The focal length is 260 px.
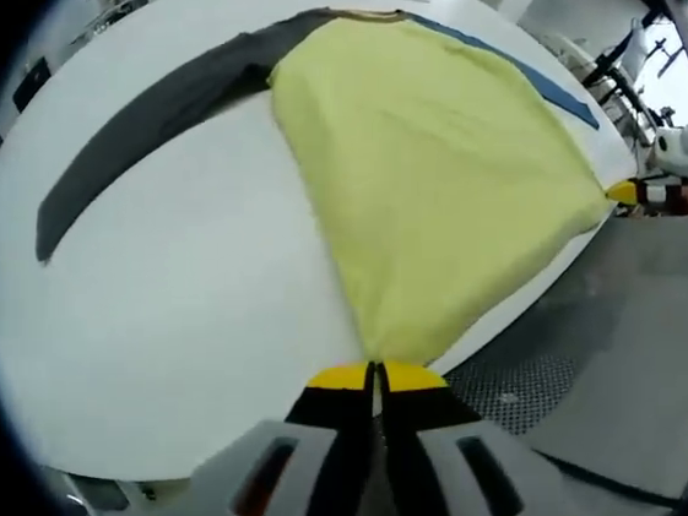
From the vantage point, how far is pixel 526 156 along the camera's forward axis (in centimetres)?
19.4

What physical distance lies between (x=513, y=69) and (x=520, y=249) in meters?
0.30

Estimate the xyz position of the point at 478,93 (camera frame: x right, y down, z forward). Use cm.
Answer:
(14.5, -18.5, 21.6)

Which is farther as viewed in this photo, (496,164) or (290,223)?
(496,164)

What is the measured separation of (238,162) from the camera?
163 mm

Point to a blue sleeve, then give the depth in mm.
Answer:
(546, 82), 288 mm

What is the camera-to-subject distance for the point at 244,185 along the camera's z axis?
15.9cm

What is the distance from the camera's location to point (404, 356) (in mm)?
127

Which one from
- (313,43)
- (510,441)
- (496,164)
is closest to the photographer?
(510,441)

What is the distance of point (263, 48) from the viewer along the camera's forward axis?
202mm

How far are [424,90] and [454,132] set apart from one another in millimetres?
60

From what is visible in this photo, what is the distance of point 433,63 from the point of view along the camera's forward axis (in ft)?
0.73

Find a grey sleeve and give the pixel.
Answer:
[153,119]

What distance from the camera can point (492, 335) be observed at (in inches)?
5.71

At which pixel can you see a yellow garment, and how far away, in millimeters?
[442,162], 172 millimeters

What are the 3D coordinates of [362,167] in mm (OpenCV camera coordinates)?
(11, -60, 163)

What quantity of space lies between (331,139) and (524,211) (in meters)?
0.16

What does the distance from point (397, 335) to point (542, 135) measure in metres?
0.29

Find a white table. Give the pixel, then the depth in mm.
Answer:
(178, 321), 130 mm

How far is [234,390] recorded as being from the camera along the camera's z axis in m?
0.12

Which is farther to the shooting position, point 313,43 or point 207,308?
point 313,43
